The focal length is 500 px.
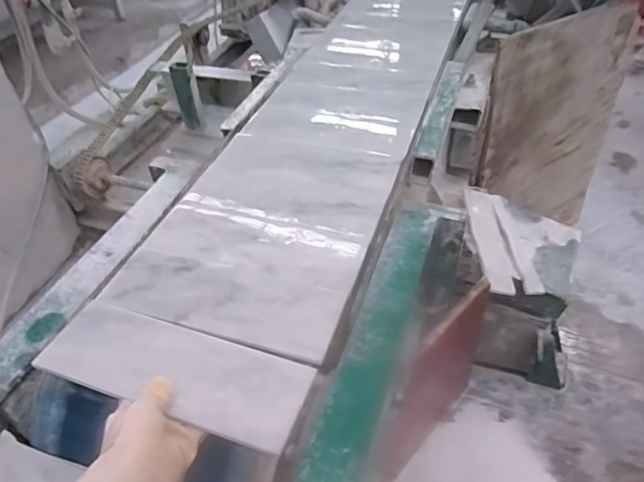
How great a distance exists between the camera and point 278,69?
3.556 ft

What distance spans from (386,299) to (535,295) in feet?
1.943

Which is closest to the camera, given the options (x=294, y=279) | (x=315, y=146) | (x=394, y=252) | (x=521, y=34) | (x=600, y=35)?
(x=294, y=279)

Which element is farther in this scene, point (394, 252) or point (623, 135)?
point (623, 135)

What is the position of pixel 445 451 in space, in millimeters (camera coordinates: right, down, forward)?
(298, 511, 1219)

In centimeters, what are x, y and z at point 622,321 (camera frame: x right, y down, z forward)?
(85.0, 22.9, 142.4)

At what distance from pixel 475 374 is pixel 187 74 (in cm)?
116.2

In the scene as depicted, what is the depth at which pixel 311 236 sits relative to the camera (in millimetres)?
700

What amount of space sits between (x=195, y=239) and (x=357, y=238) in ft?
0.734

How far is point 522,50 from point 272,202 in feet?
2.515

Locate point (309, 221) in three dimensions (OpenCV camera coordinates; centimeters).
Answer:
(-1.8, -2.8, 72.0)

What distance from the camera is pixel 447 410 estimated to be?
1.259m

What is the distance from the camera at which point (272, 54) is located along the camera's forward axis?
4.518 feet

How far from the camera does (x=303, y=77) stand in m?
1.047

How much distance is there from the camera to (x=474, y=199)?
4.043ft

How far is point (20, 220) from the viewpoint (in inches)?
57.89

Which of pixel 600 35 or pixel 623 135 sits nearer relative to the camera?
pixel 600 35

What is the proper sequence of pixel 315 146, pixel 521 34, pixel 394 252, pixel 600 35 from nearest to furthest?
pixel 394 252 < pixel 315 146 < pixel 521 34 < pixel 600 35

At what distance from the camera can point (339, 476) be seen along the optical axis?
1.635 feet

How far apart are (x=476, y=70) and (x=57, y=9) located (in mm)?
1855

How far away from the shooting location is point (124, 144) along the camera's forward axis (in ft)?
6.650

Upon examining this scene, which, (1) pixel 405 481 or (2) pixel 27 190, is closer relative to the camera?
(1) pixel 405 481

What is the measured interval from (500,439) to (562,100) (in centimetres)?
88.7
